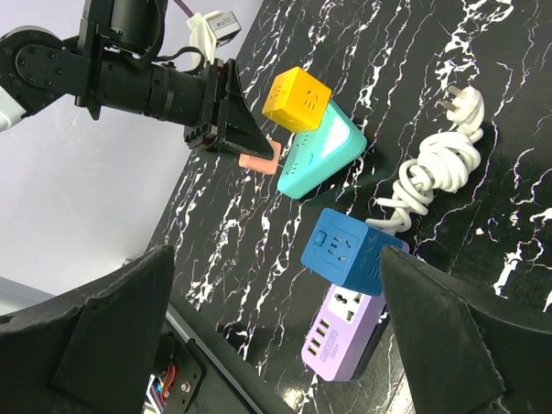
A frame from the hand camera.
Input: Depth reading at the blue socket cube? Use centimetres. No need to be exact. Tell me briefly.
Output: That's 30 centimetres.
